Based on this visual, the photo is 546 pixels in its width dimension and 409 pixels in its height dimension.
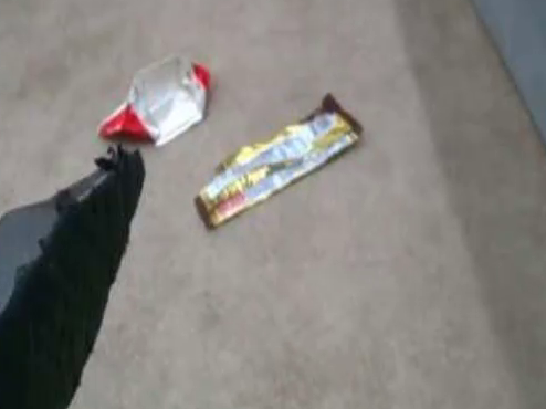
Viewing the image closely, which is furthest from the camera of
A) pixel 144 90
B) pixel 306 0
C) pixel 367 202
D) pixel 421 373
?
pixel 306 0

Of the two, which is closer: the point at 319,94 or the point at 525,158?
the point at 525,158

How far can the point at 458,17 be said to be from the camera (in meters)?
0.82

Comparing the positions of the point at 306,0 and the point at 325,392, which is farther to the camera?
the point at 306,0

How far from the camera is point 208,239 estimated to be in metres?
0.60

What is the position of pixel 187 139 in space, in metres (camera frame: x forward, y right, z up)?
(0.727, -0.113, 0.066)

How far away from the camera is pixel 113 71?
883 millimetres

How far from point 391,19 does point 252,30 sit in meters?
0.23

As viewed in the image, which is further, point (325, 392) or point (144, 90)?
point (144, 90)

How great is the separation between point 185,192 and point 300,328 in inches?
8.82

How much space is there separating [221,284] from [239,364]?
81 mm

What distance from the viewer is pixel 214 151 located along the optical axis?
0.70 metres

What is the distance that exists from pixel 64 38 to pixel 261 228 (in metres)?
0.59

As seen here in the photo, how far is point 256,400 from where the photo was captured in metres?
0.47

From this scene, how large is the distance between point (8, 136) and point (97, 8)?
13.03 inches

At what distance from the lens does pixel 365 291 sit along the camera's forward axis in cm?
51.8

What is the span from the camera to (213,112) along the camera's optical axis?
0.76 m

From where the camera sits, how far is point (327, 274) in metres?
0.54

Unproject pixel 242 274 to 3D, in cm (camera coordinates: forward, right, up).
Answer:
(55.8, -3.0, -5.3)

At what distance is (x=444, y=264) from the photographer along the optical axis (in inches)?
20.48

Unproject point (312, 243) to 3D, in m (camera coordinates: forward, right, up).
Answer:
(0.568, 0.042, -0.030)

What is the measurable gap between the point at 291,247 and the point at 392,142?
0.587 feet

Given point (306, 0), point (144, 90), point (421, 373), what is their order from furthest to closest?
1. point (306, 0)
2. point (144, 90)
3. point (421, 373)
